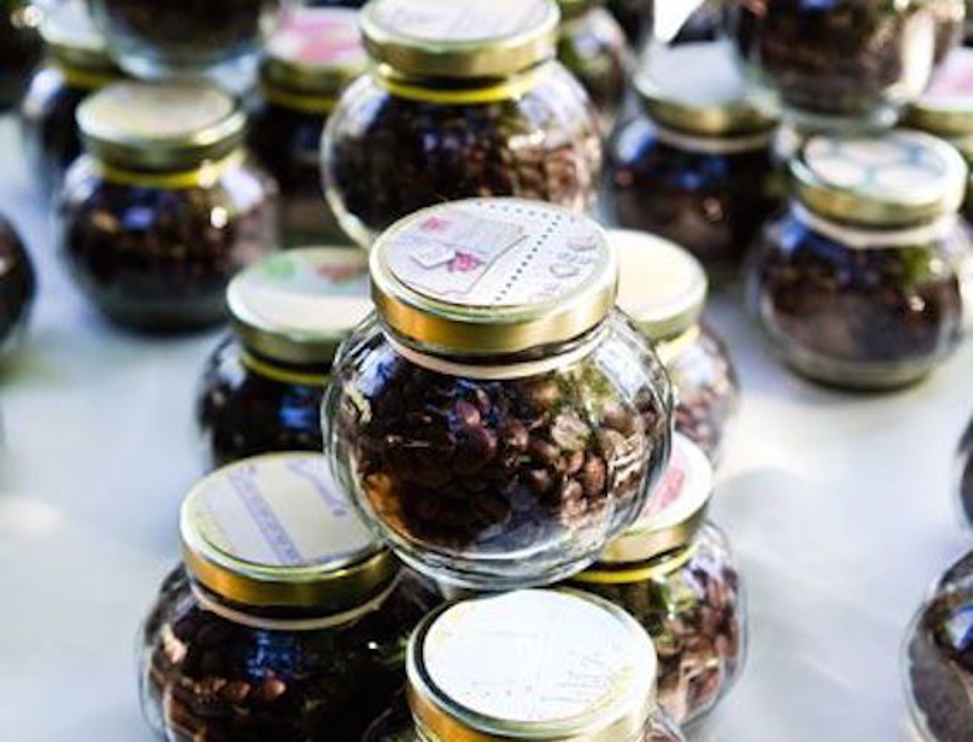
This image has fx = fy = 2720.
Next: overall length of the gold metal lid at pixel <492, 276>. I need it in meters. 0.051 m.
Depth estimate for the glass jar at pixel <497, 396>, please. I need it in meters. 0.558 m from the camera.
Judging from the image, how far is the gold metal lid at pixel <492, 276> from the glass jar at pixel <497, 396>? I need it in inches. Approximately 1.0 in.
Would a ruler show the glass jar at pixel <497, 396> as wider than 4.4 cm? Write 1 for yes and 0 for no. 1
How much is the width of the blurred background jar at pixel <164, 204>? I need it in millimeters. About 72 mm, judging by the image.
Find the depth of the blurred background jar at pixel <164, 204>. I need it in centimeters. The depth is 79.3 cm.
